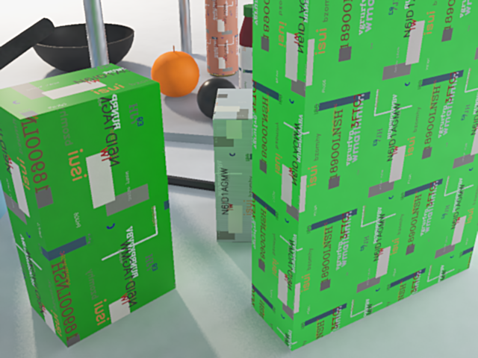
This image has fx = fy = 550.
Operator: Give me the range from the camera to the box near (87, 195).
[A] 367 millimetres [B] 608 millimetres
Robot: [A] 367 millimetres
Operator: Need the farther of the spot at pixel (375, 74) and the bowl near (78, 38) from the camera.
[A] the spot at pixel (375, 74) [B] the bowl near (78, 38)
Robot: [B] the bowl near (78, 38)
Operator: Could you tell me how far apart the spot at pixel (338, 304) and the box near (87, 195) really are?
[A] 385 millimetres [B] 98 millimetres [C] 195 millimetres
Robot: [C] 195 millimetres
Operator: farther from camera: the spot at pixel (14, 217) or the spot at pixel (284, 150)?
[A] the spot at pixel (14, 217) [B] the spot at pixel (284, 150)
Robot: [A] the spot at pixel (14, 217)
Operator: how far away is the spot at pixel (140, 170) from the camera in this shot
[A] 96 millimetres [B] 390 millimetres [C] 194 millimetres
Robot: [B] 390 millimetres
Operator: i need the depth for the spot at pixel (331, 284)
[A] 681 millimetres [B] 388 millimetres
Robot: [B] 388 millimetres
Operator: From where this photo was taken, how far away is the spot at pixel (457, 45)?
[A] 579 millimetres [B] 352 millimetres
Robot: [B] 352 millimetres
